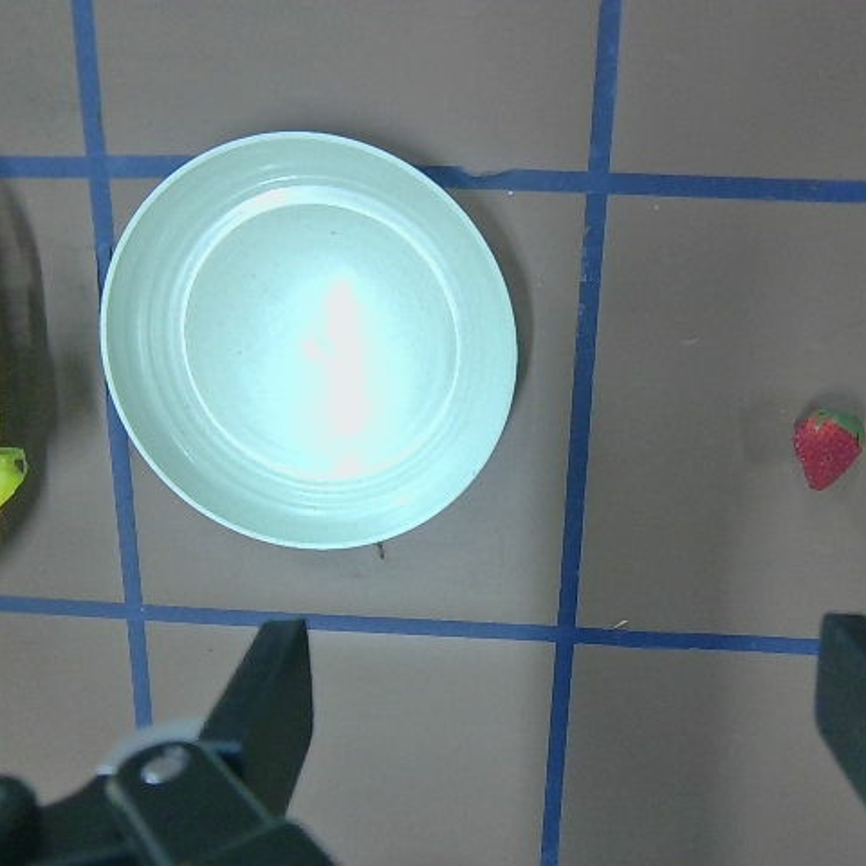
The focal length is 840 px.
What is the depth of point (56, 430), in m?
0.440
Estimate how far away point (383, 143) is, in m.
0.394
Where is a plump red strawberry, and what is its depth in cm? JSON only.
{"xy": [830, 437], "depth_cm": 39.7}
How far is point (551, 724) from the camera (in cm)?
47.8
